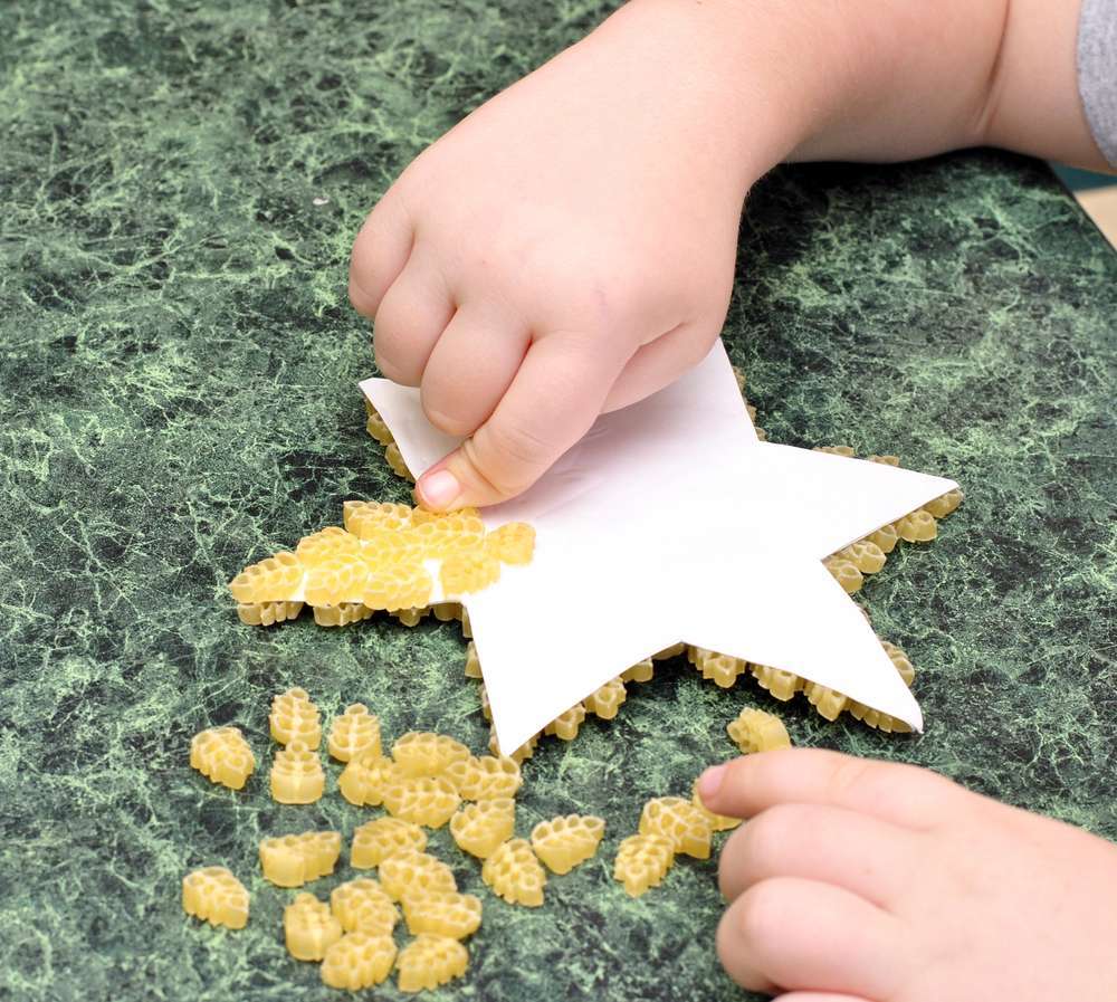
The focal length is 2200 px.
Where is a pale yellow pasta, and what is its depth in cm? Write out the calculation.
Pixel: (567, 840)
Edges: (535, 852), (604, 826)
Size in pixels = sqrt((604 - 535)^2 + (852 - 826)^2) = 74 px
Actual size: about 1.4 cm
Distance from the camera = focal length * actual size / size in pixels = 2200 * 1.4 / 74 = 41.6 cm
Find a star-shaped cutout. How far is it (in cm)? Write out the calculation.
Pixel: (678, 552)
Edges: (410, 467), (951, 489)
Size in pixels = sqrt((951 - 410)^2 + (489 - 467)^2) = 541 px
Actual size: about 10.9 cm
Distance from the camera = focal length * actual size / size in pixels = 2200 * 10.9 / 541 = 44.3 cm
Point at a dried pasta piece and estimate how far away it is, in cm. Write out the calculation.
Pixel: (299, 857)
Edges: (260, 867), (341, 847)
Size in pixels = sqrt((341 - 260)^2 + (867 - 847)^2) = 83 px
Actual size: about 1.5 cm
Distance from the camera = focal length * actual size / size in pixels = 2200 * 1.5 / 83 = 39.8 cm
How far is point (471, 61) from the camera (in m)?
0.58
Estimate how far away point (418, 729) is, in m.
0.42
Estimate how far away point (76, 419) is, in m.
0.48
